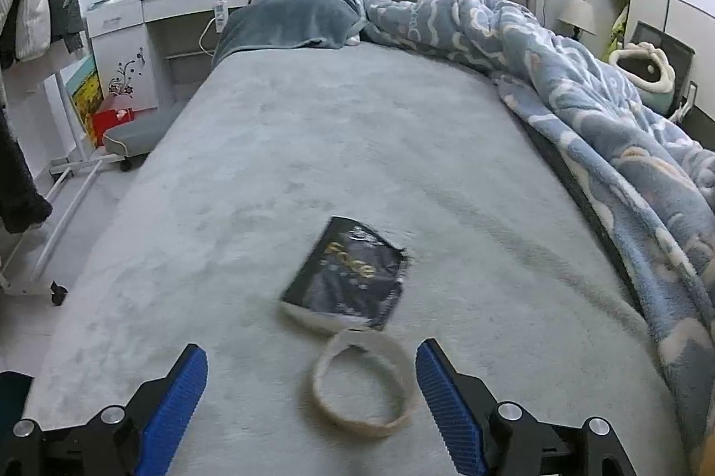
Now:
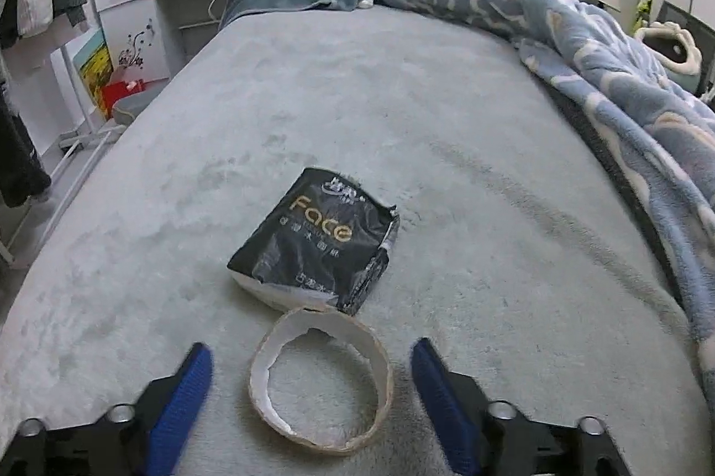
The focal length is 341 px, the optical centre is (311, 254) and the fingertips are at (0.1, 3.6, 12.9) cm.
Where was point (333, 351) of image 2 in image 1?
[367, 361]
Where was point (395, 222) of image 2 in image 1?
[406, 261]
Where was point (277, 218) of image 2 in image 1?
[317, 261]
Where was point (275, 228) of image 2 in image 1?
[317, 269]
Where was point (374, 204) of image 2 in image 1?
[389, 247]
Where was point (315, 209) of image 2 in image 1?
[345, 252]
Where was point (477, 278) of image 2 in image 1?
[469, 301]
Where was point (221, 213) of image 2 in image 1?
[259, 253]
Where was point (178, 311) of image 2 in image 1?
[236, 336]
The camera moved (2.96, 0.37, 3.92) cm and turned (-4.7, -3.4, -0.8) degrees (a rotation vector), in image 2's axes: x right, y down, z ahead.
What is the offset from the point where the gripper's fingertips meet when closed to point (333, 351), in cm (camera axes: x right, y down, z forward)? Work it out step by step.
Match in image 1: (367, 361)
Lens distortion: small
Corrected for the turn = (367, 361) rotated by (4.7, 3.4, 0.8) degrees = (385, 333)
Parallax in x = 385 − 333 = 52 px
Pixels from centre = 385 − 311 = 74 px
Depth = (focal length × move right − pixels from centre × move ahead) / parallax = (341 × 2.96 − 74 × 3.92) / 52 = (1009.36 − 290.08) / 52 = 719.28 / 52 = 13.8 cm
Right of the camera ≈ 0.9 cm
Down from the camera ≈ 4.1 cm
From the fingertips = (right, down, depth) − fingertips = (0.9, 4.1, 13.8) − (0.1, 3.6, 12.9) = (0.8, 0.5, 0.9) cm
Between the fingers? maybe
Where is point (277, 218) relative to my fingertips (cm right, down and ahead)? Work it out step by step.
Match in image 1: (317, 261)
Lens distortion: small
Corrected for the turn = (317, 261) rotated by (4.7, 3.4, 0.8) degrees = (337, 233)
Parallax in x = 337 − 277 = 60 px
Pixels from centre = 337 − 311 = 26 px
Depth = (focal length × move right − pixels from centre × move ahead) / parallax = (341 × 2.96 − 26 × 3.92) / 60 = (1009.36 − 101.92) / 60 = 907.44 / 60 = 15.1 cm
Right of the camera = (x − centre x) × depth / focal length = (277 − 311) × 15.1 / 341 = -1.5 cm
Down from the camera = (y − centre y) × depth / focal length = (218 − 254) × 15.1 / 341 = -1.6 cm
From the fingertips = (right, down, depth) − fingertips = (-1.5, -1.6, 15.1) − (0.1, 3.6, 12.9) = (-1.6, -5.2, 2.2) cm
Between the fingers? no
